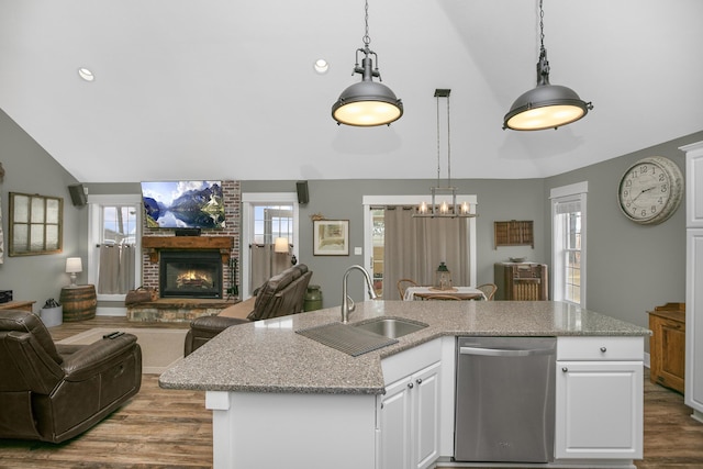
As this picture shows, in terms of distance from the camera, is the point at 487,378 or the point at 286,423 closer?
the point at 286,423

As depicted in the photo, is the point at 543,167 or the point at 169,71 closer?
the point at 169,71

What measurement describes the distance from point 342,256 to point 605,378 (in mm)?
4373

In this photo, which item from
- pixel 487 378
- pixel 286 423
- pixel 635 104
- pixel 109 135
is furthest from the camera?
pixel 109 135

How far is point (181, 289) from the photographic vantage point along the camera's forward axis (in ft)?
20.5

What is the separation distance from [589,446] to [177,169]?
6.42 metres

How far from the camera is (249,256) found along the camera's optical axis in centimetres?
620

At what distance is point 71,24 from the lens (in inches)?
156

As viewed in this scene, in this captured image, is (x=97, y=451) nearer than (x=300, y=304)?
Yes

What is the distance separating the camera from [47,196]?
573cm

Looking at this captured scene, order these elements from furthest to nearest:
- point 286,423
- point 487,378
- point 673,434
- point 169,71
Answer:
point 169,71 → point 673,434 → point 487,378 → point 286,423

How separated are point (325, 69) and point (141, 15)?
6.94 ft

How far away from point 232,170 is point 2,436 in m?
4.41

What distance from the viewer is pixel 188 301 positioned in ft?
19.5

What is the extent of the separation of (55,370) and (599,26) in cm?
493

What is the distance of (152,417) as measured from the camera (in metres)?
2.81

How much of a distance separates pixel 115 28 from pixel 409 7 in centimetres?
337

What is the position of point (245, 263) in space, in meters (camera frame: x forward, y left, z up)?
(6.17, 1.92, -0.52)

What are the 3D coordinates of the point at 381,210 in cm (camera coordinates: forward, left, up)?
(614, -55, 44)

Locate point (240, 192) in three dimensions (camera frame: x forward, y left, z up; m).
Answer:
(6.13, 2.01, 0.75)

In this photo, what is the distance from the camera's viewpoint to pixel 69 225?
6.18 metres

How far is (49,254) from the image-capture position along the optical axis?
19.0 feet

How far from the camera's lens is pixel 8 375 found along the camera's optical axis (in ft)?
7.24
